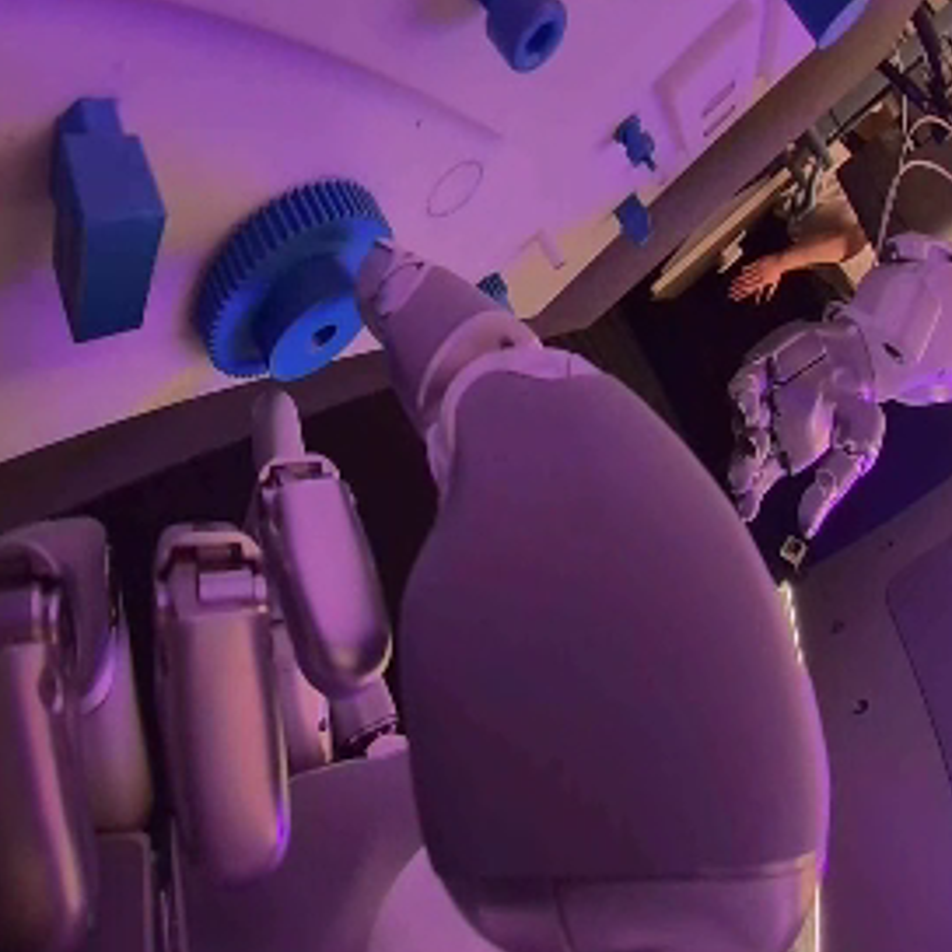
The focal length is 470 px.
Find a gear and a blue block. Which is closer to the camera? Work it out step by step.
Gear: at (299, 278), depth ≈ 11.8 cm
Blue block: at (106, 211), depth ≈ 5.5 cm
Comparison: 5.5 < 11.8
Answer: blue block
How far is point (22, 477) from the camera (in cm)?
13.4
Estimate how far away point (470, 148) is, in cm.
14.0
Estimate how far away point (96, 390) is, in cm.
12.1
